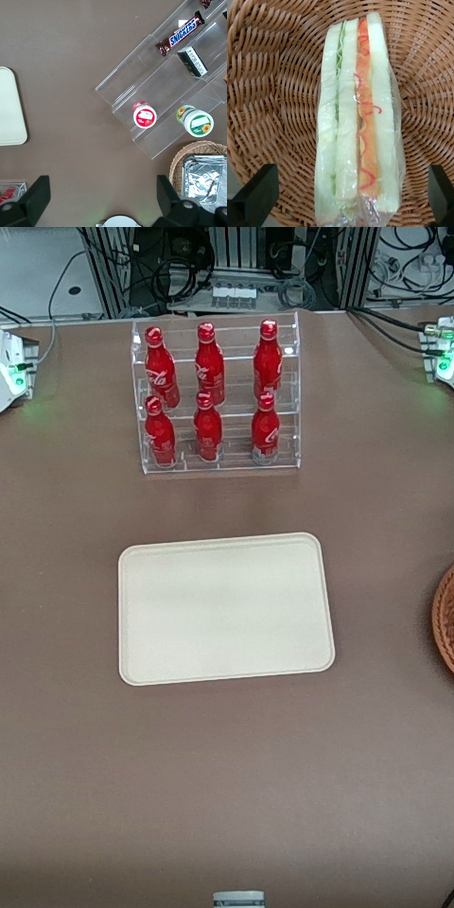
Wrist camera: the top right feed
Determine the vertical component, in the gripper camera image, of the sandwich at 358,122's offset from the gripper's pointing line.
Up by 3 centimeters
what is distance of the sandwich at 358,122 to the camera
16 centimeters
